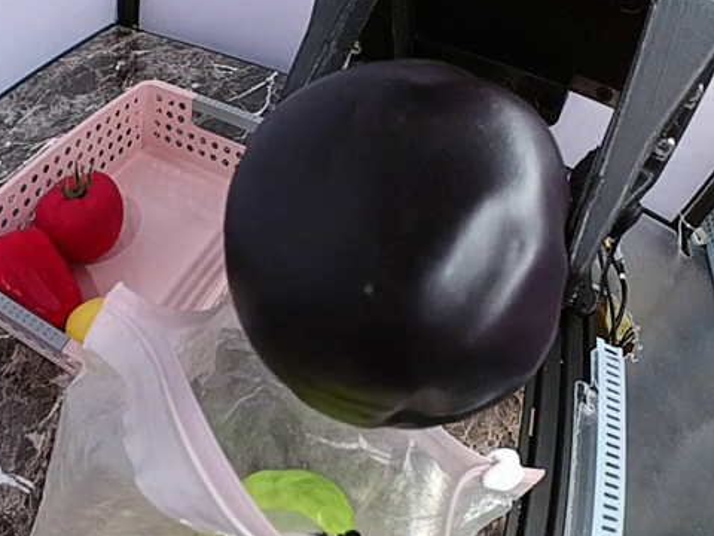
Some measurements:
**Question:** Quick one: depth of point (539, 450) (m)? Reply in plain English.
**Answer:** Maybe 0.418m.

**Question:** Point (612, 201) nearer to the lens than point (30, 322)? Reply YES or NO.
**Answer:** YES

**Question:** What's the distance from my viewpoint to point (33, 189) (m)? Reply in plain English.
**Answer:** Roughly 0.373m from the viewpoint.

